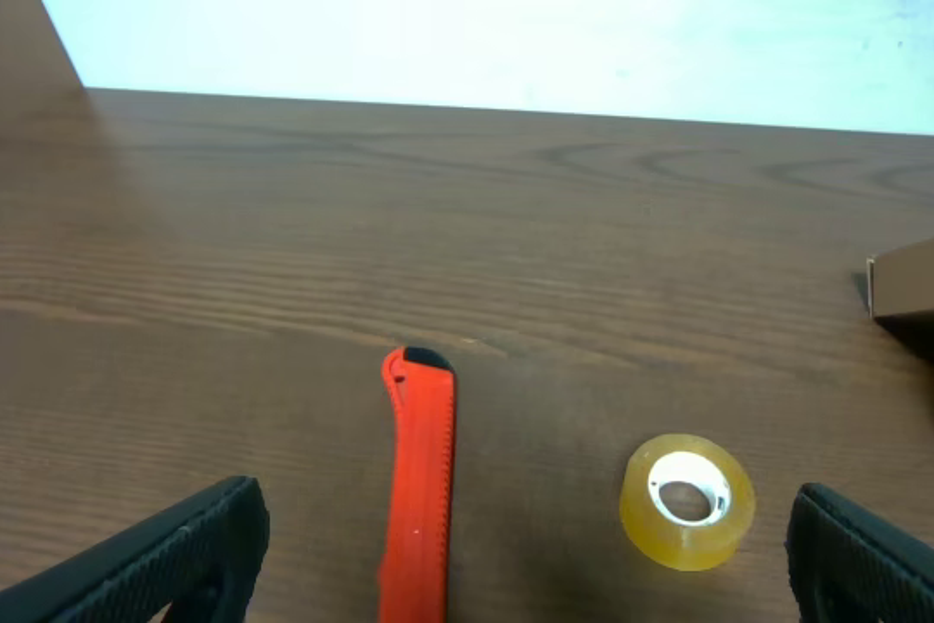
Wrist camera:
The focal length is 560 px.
Looking at the yellow tape roll, how wide is it? Answer in a sentence.

The true width of the yellow tape roll is 5.2 cm.

Q: distance between the red box cutter at <417, 372> and the yellow tape roll at <689, 545>? Answer in a sentence.

Going straight from the red box cutter at <417, 372> to the yellow tape roll at <689, 545> covers 14.8 cm.

Quick one: depth of the yellow tape roll? Answer in a sentence.

The yellow tape roll sits 22.2 cm from the camera.

